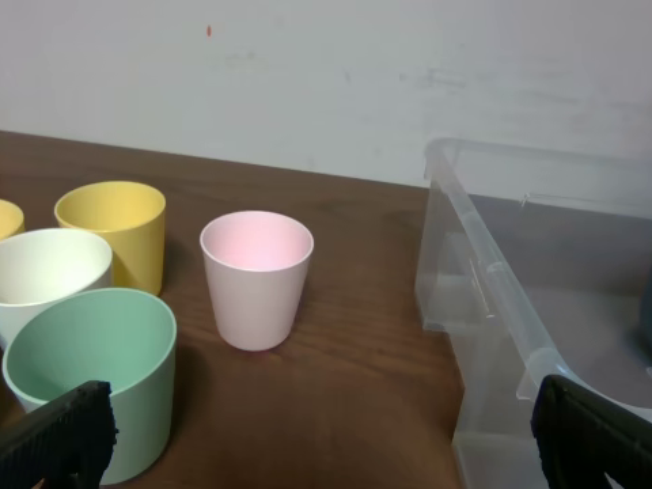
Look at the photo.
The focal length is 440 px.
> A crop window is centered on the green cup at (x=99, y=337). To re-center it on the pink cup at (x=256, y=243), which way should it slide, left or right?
Right.
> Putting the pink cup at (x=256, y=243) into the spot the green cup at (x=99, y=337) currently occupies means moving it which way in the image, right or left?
Left.
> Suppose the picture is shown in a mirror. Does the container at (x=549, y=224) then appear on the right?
No.
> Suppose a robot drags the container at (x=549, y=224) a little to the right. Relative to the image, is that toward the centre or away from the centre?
Away from the centre.
